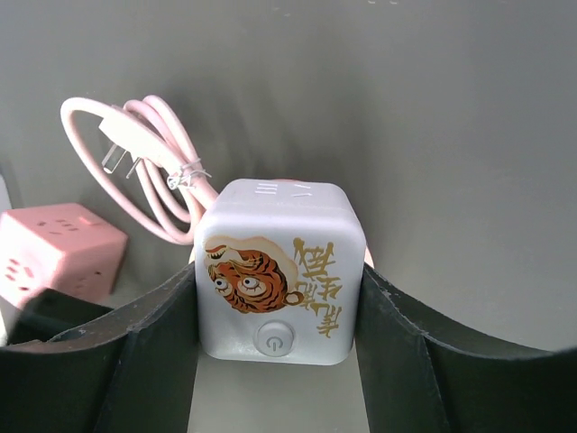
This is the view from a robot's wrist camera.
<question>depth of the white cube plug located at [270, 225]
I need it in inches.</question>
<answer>4.4 in</answer>
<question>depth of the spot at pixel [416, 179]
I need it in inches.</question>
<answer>8.0 in</answer>
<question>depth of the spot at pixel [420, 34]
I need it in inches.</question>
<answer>7.6 in</answer>
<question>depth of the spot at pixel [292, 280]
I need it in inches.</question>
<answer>4.5 in</answer>
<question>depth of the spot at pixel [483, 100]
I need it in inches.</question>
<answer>7.4 in</answer>
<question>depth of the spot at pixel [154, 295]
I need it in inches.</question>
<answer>4.0 in</answer>
